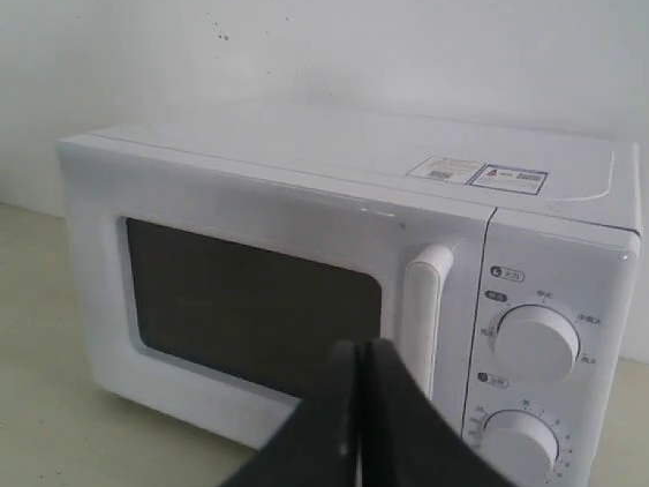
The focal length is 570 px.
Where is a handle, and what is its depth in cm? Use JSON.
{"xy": [428, 311], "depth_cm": 32.7}
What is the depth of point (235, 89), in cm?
72.7
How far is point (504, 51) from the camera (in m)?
0.578
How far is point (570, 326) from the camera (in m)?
0.323
